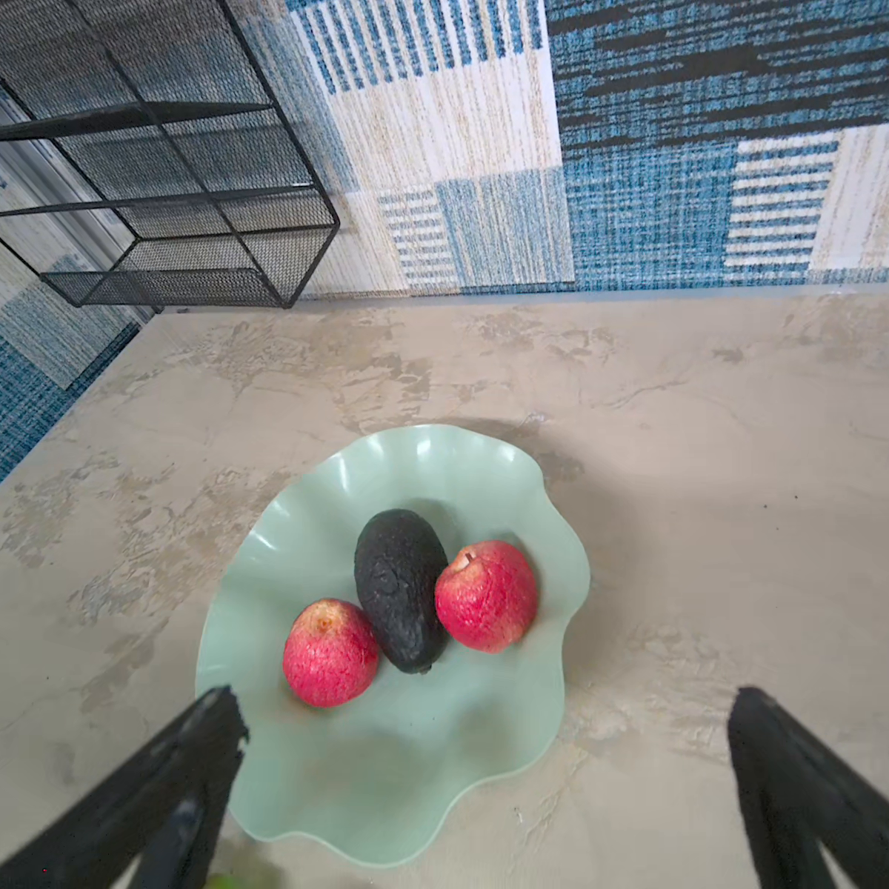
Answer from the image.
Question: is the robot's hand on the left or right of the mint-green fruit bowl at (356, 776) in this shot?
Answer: Right.

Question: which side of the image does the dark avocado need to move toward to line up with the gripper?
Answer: Right.

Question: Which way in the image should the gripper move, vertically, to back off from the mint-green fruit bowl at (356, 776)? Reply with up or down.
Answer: Up.

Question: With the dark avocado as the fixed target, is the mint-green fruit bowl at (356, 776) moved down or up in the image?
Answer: Up.

